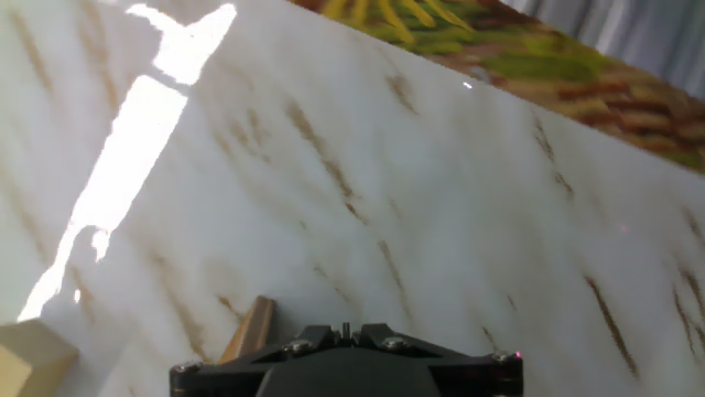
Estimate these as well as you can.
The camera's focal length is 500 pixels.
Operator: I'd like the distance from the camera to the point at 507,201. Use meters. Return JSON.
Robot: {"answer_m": 0.438}
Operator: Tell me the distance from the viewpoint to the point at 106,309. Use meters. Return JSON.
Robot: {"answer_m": 0.476}
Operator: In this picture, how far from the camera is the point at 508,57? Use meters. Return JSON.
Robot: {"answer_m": 0.447}
